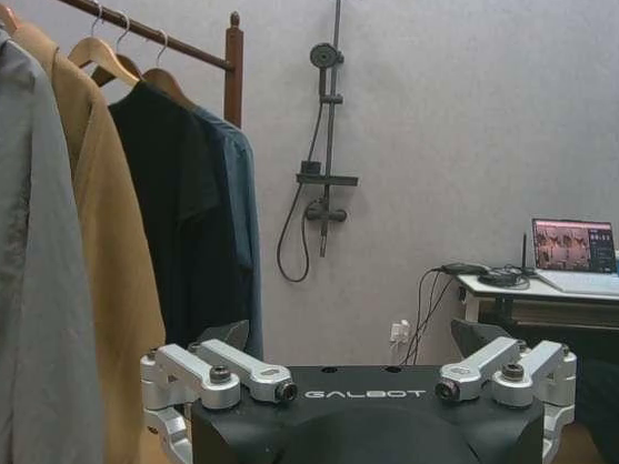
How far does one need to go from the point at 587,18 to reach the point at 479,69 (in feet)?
1.696

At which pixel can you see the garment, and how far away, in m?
(238,233), 0.928 m

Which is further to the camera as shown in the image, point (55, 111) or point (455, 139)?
point (455, 139)

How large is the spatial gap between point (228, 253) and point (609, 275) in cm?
165.2

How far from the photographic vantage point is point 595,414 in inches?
53.00

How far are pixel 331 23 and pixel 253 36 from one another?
35.7cm

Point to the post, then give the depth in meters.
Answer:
[233,61], 1.202 meters

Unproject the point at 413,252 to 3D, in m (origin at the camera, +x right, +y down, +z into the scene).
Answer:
(0.491, 0.097, 2.038)

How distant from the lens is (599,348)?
151.2 cm

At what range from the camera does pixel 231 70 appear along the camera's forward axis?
1202mm

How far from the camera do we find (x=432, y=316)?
2.038 metres

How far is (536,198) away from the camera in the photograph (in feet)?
6.450

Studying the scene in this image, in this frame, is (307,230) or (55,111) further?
(307,230)

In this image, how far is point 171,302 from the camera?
0.851 meters

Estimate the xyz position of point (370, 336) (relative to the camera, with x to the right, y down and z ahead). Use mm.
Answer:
(295, 504, 2098)

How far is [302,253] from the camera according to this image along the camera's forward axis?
208.0 centimetres

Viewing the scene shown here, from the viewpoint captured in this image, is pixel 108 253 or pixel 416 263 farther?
pixel 416 263

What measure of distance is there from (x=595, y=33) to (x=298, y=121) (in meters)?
1.379

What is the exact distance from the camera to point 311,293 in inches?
82.59
